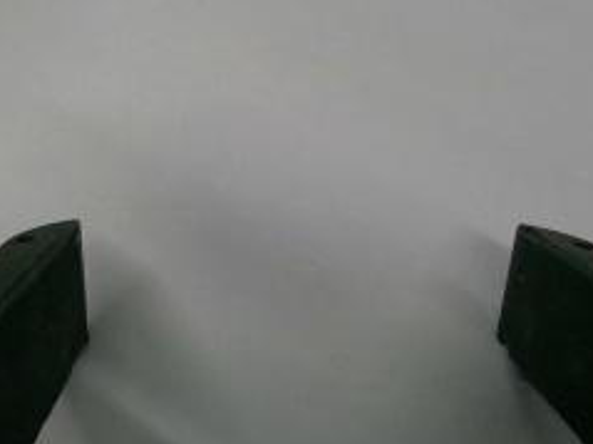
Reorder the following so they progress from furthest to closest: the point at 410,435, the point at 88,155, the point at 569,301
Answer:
the point at 88,155
the point at 410,435
the point at 569,301

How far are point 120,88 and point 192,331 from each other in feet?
0.208

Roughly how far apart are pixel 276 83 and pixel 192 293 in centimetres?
5.7

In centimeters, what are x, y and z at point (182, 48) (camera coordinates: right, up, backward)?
(-2.9, 4.4, -13.4)

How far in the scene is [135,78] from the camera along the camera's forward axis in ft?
0.422

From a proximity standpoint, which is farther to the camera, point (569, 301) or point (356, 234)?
point (356, 234)

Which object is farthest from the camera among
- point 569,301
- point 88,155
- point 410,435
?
point 88,155

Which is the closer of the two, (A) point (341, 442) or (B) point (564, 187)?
(A) point (341, 442)

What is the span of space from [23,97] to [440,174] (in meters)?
0.099

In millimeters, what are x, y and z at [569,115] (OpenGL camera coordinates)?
(63, 25, -133)

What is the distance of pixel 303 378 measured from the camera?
0.099 metres

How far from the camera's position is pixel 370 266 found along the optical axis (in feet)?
0.362

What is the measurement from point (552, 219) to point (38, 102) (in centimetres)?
11.8

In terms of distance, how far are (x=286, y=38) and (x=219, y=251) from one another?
62 mm

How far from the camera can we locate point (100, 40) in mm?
133

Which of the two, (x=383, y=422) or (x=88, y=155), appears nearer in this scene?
(x=383, y=422)

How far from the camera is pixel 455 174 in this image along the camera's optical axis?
0.122m

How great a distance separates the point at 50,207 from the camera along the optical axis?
10.9cm

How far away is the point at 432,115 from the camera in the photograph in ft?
0.425

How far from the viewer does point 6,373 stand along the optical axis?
0.199ft

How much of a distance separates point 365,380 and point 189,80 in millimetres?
80

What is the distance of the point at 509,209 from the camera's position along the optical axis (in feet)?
0.391

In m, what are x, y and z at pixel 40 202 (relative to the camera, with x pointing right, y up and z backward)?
(-0.055, 0.004, -0.111)
